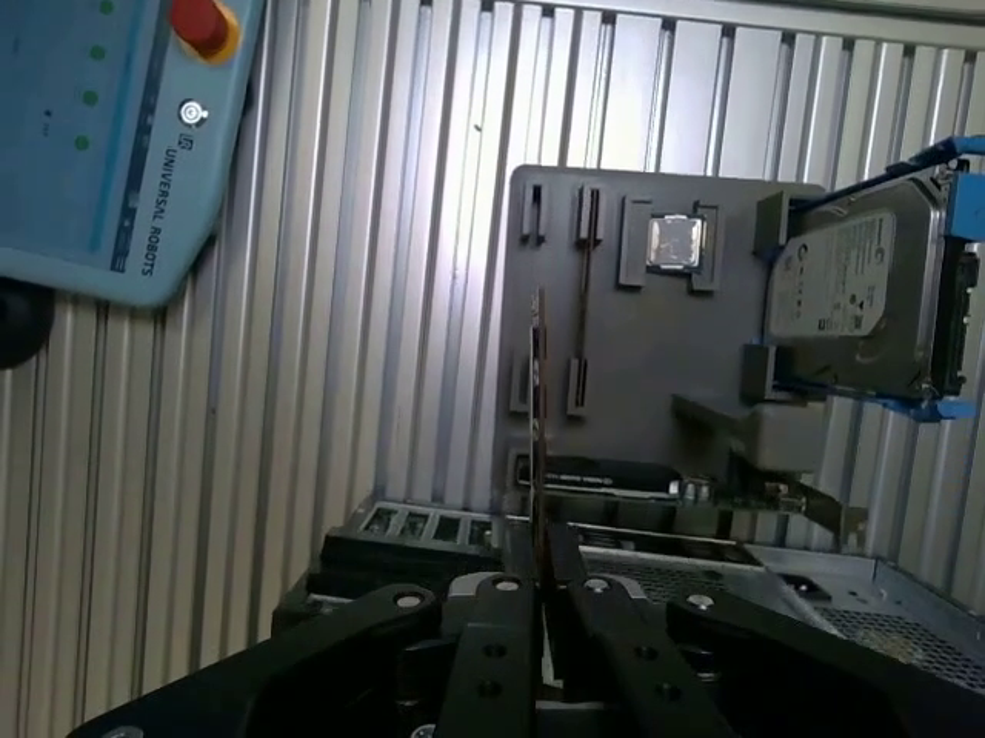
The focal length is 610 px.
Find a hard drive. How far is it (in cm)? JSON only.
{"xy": [854, 285], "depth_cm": 29.8}
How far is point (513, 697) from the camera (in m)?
0.075
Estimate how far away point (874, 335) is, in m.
0.280
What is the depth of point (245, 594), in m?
0.418
